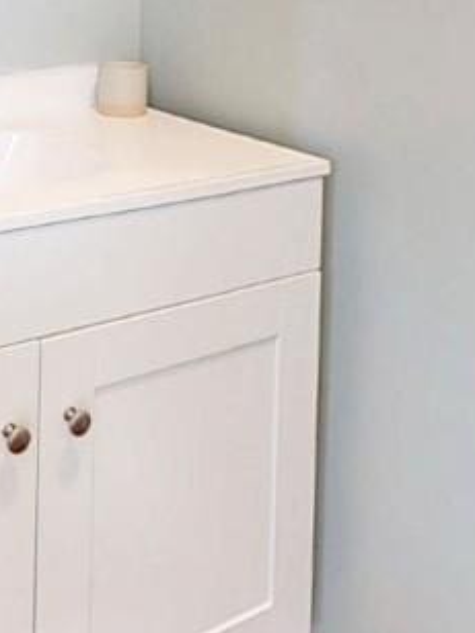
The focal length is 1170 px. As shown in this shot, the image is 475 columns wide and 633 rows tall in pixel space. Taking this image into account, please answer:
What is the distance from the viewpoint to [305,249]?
172 centimetres

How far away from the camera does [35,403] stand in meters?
1.46

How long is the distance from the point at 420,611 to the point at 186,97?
35.9 inches

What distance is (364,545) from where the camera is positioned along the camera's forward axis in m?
1.81

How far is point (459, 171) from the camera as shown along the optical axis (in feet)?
5.10

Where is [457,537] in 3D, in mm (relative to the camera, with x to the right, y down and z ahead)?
(297, 296, 1653)

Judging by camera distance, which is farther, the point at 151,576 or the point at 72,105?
the point at 72,105

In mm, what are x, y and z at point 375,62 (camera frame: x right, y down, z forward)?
(196, -361, 1650)

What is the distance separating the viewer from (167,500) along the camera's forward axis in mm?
1653

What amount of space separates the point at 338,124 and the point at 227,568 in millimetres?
670

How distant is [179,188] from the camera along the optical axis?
5.03 feet

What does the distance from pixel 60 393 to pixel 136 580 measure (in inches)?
12.6

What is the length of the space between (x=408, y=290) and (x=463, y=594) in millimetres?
417

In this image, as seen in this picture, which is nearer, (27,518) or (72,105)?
(27,518)

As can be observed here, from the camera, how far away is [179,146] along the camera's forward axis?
1763 mm

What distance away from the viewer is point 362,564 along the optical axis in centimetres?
182

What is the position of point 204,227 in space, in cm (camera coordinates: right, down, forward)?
(-4, -12, 158)

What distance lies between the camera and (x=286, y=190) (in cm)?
167

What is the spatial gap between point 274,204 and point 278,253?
74 mm

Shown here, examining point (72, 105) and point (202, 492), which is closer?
point (202, 492)

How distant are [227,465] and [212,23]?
0.73 metres
